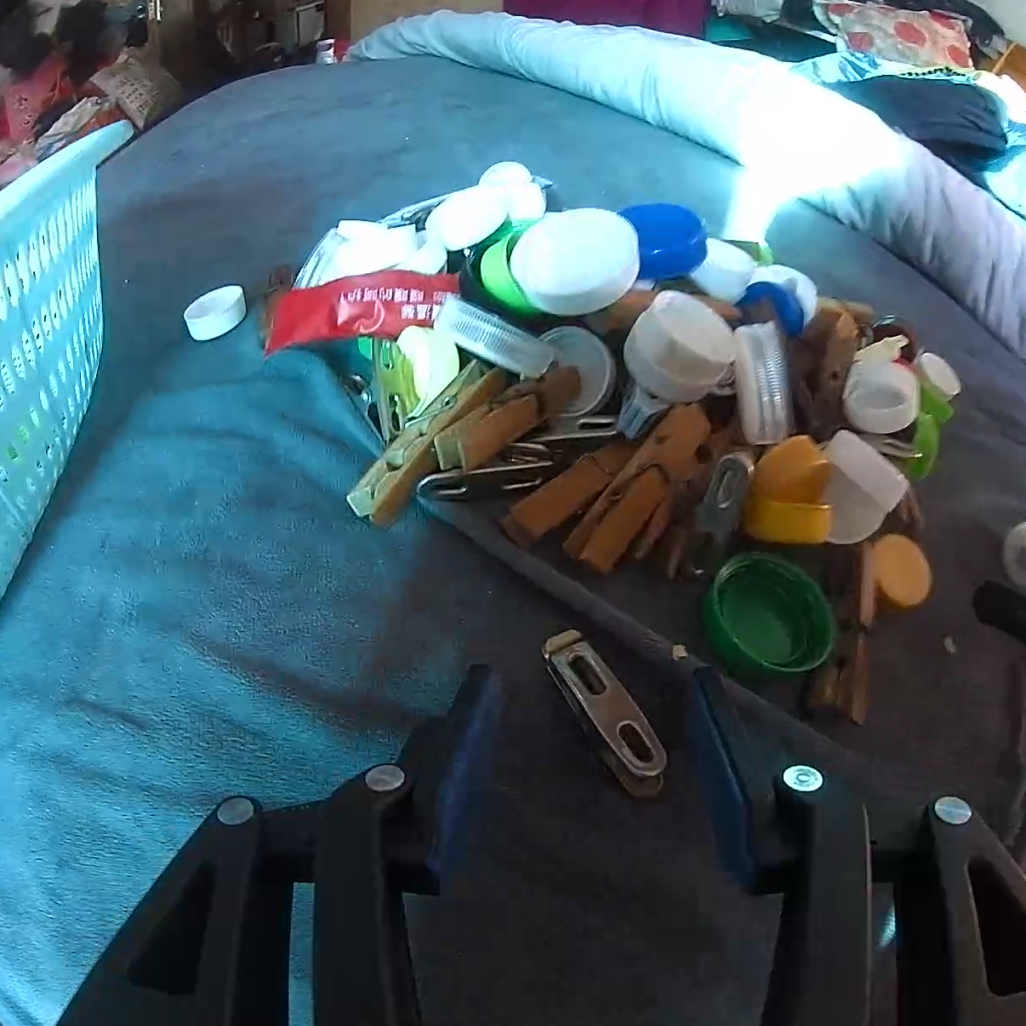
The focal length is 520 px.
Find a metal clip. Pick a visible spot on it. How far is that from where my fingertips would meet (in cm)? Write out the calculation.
Where the fingertips would meet: pixel (587, 677), depth ≈ 13.1 cm
Metal clip: pixel (607, 716), depth ≈ 11.7 cm
Forward = object depth - fingertip depth = 11.7 - 13.1 = -1.4 cm
Right of the fingertips ≈ 0.5 cm
Down from the fingertips ≈ 0.6 cm
Straight-line distance = sqrt(forward^2 + right^2 + down^2) = sqrt((-1.4)^2 + 0.5^2 + 0.6^2) = 1.6 cm
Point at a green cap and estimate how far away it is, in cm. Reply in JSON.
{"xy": [769, 611], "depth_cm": 14.9}
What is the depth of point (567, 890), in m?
0.101
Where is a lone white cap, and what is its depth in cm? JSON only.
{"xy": [216, 311], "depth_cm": 16.8}
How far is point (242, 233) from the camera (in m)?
0.230
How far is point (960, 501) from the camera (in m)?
0.195
